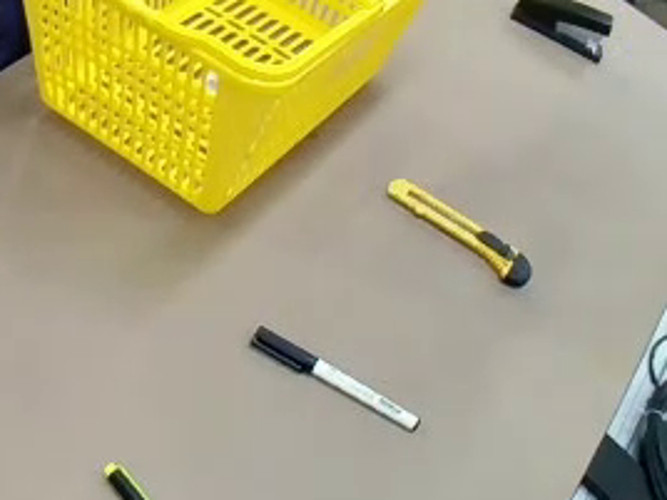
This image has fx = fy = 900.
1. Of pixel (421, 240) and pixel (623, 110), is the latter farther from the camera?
Yep.
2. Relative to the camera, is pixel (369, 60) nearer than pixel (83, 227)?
Nope.
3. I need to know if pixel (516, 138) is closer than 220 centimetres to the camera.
Yep.
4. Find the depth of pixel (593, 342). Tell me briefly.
Pixel (593, 342) is at a depth of 76.0 centimetres.
